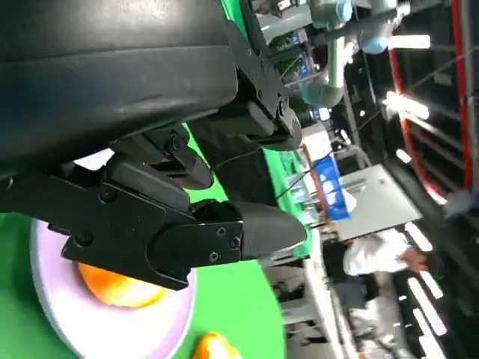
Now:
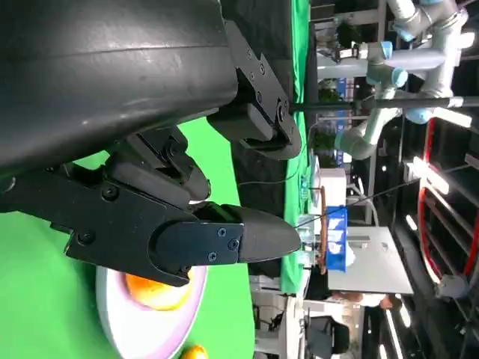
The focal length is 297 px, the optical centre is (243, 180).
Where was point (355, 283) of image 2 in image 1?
[364, 225]
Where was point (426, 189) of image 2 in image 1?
[407, 120]
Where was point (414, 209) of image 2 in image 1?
[401, 142]
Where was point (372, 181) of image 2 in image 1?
[354, 129]
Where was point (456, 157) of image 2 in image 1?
[426, 80]
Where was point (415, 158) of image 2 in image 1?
[388, 93]
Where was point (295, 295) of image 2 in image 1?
[309, 256]
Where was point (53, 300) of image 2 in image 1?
out of view
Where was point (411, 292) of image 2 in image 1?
[419, 217]
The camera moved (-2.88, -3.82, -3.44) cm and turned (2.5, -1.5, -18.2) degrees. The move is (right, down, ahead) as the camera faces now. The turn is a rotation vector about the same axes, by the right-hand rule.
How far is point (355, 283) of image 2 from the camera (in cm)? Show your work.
Match in image 1: (364, 225)
Lens distortion: small
Corrected for the turn = (364, 225) rotated by (-2.5, 1.5, 18.2) degrees = (352, 276)
Parallax in y = 276 - 283 = -7 px, too small to triangulate
Depth by eye ≈ 132.9 cm
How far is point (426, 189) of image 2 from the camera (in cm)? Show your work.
Match in image 1: (407, 120)
Lens distortion: small
Corrected for the turn = (407, 120) rotated by (-2.5, 1.5, 18.2) degrees = (425, 188)
Parallax in x = 425 - 426 = -1 px, too small to triangulate
Depth by eye ≈ 548.3 cm
